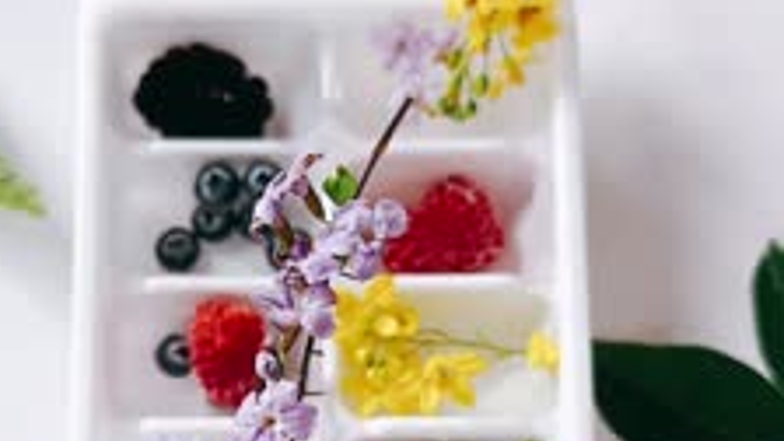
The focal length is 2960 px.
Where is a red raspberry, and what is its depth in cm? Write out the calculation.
Pixel: (449, 229)
Opposite edges: (386, 264), (491, 204)
Apparent size = √((491 - 386)² + (264 - 204)²) = 121 px
Physical size ≈ 2.3 cm
Distance from the camera = focal length · physical size / apparent size = 2960 · 2.3 / 121 = 56.3 cm
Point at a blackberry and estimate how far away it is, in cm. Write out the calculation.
Pixel: (201, 96)
Opposite edges: (138, 85), (271, 103)
Apparent size = √((271 - 138)² + (103 - 85)²) = 134 px
Physical size ≈ 2.6 cm
Distance from the camera = focal length · physical size / apparent size = 2960 · 2.6 / 134 = 57.4 cm
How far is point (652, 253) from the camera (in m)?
0.591
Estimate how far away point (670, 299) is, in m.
0.590
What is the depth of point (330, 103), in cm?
57.6
